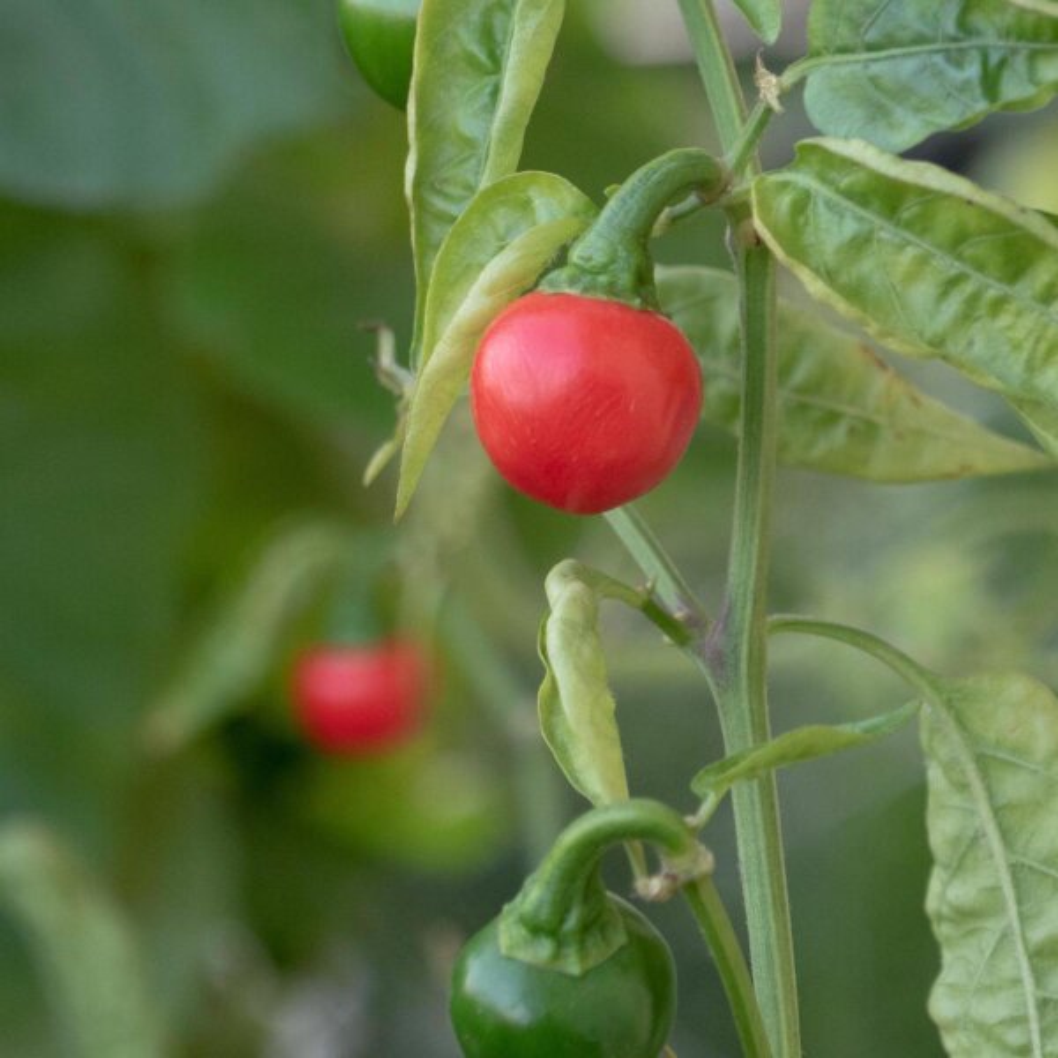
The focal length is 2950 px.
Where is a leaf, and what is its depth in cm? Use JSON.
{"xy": [831, 395], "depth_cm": 32.9}
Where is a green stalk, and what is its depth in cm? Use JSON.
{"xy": [656, 565], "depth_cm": 30.7}
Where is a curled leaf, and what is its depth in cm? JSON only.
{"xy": [468, 337], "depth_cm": 27.9}
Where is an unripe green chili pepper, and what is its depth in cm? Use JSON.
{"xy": [573, 954], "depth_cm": 28.2}
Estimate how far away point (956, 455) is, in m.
0.329
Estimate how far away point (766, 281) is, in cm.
28.5
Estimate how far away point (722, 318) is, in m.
0.333
